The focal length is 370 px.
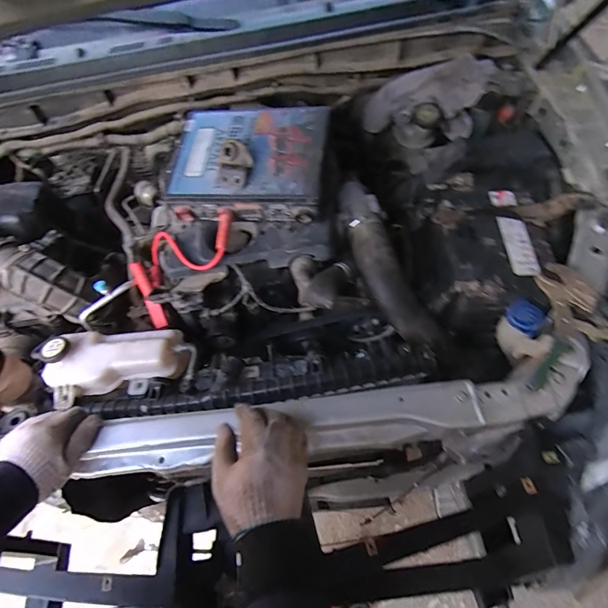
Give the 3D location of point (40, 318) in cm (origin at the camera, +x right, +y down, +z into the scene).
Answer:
(-53.0, 2.8, 73.7)

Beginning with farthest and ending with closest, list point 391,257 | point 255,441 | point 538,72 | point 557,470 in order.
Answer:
point 538,72
point 391,257
point 557,470
point 255,441

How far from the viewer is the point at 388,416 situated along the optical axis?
51.7 centimetres

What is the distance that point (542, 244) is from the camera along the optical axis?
642 millimetres

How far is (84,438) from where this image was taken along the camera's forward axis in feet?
1.72

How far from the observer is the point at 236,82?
0.81m

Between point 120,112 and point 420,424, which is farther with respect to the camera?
point 120,112

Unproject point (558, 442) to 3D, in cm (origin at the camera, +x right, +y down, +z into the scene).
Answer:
(35.2, 19.2, 50.5)

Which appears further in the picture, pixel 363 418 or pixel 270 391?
pixel 270 391

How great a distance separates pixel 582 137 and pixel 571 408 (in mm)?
515

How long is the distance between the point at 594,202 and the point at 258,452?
69.7cm

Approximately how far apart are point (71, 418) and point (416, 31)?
3.168 feet

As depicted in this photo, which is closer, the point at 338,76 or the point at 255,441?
the point at 255,441

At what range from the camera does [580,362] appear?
527 mm

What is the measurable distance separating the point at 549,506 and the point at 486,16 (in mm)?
952

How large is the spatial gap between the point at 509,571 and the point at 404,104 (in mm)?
856

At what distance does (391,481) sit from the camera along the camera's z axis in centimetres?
82.4

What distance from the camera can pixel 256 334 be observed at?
2.687 feet

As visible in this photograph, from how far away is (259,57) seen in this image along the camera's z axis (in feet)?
2.54

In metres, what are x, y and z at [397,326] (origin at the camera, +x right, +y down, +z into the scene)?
(0.170, 0.041, 0.668)

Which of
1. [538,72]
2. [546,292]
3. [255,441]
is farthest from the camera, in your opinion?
[538,72]

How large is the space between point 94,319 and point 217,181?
381mm

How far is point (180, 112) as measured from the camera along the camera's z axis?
0.85 m
